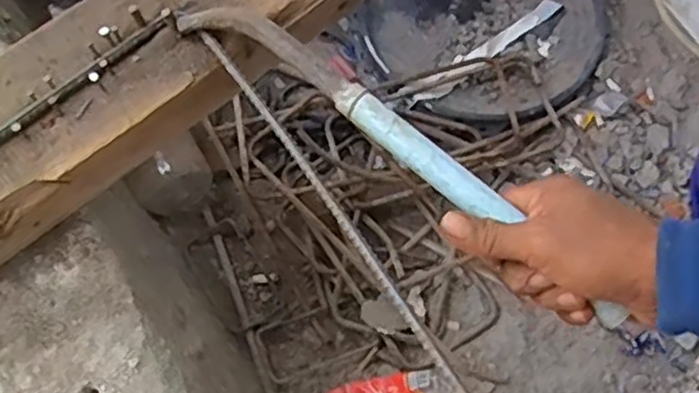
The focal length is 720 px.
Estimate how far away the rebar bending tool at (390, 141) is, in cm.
45.3
